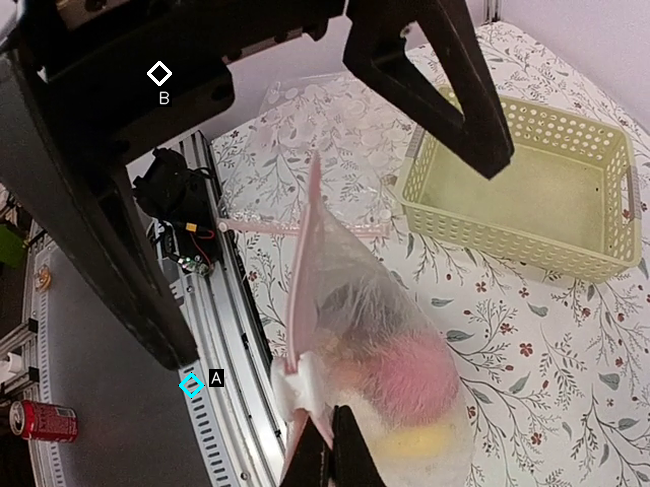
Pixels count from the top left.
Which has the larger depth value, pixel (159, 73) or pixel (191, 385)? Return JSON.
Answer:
{"answer": "pixel (191, 385)"}
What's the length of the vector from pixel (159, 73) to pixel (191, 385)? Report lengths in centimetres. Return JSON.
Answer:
{"answer_cm": 43.0}
